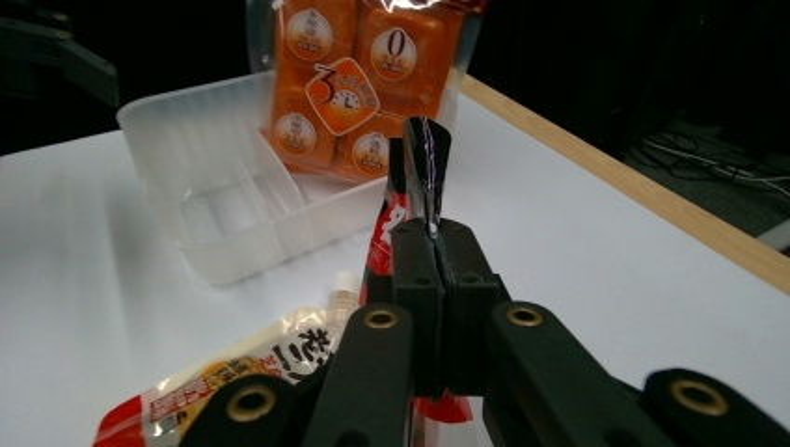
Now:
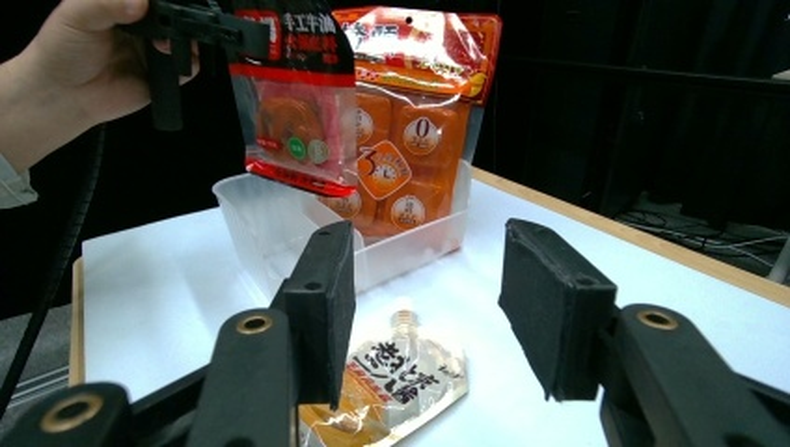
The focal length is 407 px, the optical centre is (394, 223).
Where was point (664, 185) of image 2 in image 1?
[706, 104]
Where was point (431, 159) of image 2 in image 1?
[405, 86]
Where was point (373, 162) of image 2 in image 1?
[332, 87]
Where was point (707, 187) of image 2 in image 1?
[756, 110]
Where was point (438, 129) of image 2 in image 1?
[417, 46]
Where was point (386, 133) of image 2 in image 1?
[349, 47]
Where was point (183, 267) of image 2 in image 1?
[108, 201]
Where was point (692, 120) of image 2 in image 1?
[762, 26]
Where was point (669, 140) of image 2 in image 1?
[727, 51]
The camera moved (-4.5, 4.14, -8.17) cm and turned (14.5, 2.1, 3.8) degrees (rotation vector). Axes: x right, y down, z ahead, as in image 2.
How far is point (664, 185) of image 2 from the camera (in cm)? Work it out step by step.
Same point in image 1: (706, 104)
Lens distortion: small
Without the rotation = (706, 104) rotated by (-14.5, -2.1, -3.8) degrees = (665, 194)
Parallax in y = 194 - 185 = 9 px, too small to triangulate
Depth: about 198.0 cm
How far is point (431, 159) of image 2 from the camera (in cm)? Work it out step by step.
Same point in image 1: (405, 86)
Lens distortion: small
Without the rotation = (405, 86) rotated by (-14.5, -2.1, -3.8) degrees = (385, 194)
Parallax in x = 385 - 431 = -46 px
Pixels from centre = 385 - 394 = -9 px
Depth = (focal length * move right - pixels from centre * move ahead) / parallax = (407 * (-4.5) - (-9) * (-8.17)) / (-46) = (-1831.5 - 73.53) / (-46) = -1905.03 / (-46) = 41.4 cm
